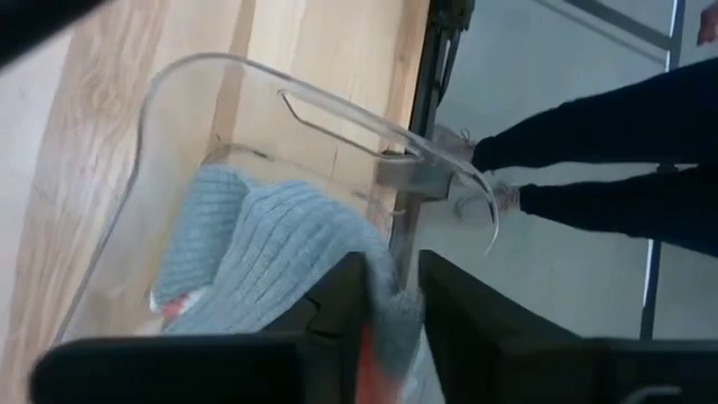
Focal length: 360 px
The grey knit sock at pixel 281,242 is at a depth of 13.6 cm.
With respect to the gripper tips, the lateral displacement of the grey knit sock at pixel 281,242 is 4.0 cm left.
